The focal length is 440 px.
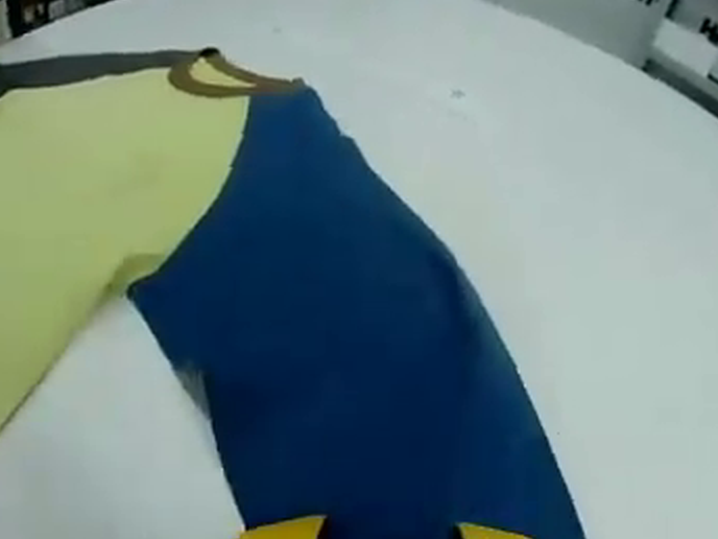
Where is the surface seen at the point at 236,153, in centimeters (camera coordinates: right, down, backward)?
(-7.2, -7.0, -25.1)

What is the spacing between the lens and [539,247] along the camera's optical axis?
23.0 centimetres

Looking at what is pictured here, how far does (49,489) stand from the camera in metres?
0.11

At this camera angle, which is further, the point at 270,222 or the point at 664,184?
the point at 664,184

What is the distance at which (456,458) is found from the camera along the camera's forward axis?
0.459 feet

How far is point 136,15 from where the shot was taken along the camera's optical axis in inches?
20.35

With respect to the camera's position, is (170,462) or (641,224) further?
(641,224)

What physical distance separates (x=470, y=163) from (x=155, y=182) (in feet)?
0.64

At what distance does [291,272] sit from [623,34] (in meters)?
2.52

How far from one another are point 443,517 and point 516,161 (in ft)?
0.81

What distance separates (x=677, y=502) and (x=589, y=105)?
424mm

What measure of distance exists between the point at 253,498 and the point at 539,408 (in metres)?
0.11

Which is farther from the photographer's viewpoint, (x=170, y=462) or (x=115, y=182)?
(x=115, y=182)

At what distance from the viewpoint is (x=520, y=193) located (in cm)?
26.5

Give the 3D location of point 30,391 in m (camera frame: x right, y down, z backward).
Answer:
(-0.133, 0.044, -0.137)

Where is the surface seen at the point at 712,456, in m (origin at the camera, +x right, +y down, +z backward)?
(0.170, 0.084, -0.147)

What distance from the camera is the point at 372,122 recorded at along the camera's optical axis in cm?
30.2

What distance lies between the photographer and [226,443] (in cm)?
13.6

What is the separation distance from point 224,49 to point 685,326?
1.490 ft

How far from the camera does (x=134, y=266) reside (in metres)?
0.18

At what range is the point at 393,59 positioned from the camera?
410mm

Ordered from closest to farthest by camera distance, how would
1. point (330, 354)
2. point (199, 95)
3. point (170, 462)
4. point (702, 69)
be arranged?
1. point (170, 462)
2. point (330, 354)
3. point (199, 95)
4. point (702, 69)

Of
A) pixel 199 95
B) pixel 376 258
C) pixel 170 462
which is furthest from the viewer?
pixel 199 95
